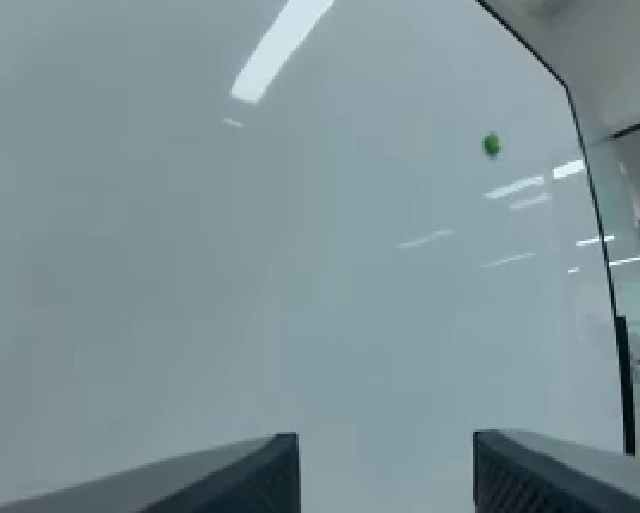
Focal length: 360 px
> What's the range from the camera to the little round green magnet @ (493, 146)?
420 millimetres
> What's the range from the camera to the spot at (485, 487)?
77 millimetres
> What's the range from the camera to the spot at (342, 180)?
285 millimetres
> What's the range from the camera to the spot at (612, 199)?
1442 millimetres
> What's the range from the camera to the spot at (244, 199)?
241 millimetres
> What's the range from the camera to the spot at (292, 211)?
257 millimetres
